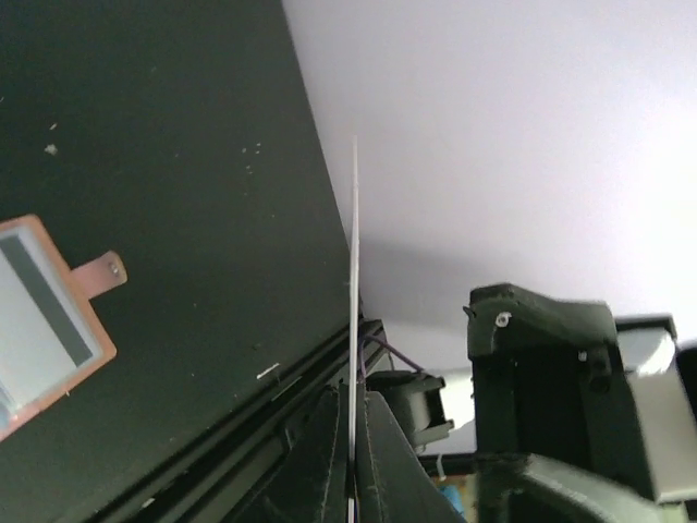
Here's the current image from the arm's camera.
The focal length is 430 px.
Which of pixel (555, 428) and pixel (75, 65) is at the front, depth-wise? Answer: I'd say pixel (555, 428).
Let me know the depth of pixel (60, 400). Answer: Maybe 254 mm.
Does pixel (395, 112) or pixel (604, 355) sit farther from the camera? Answer: I think pixel (395, 112).
Estimate the camera's range to pixel (318, 40). Answer: Approximately 793 mm.
For this image, is pixel (378, 219) less than 1000 mm away from the camera? True or false? Answer: true
Next, the distance between pixel (604, 355) and pixel (75, 65). Answer: It's about 390 mm.
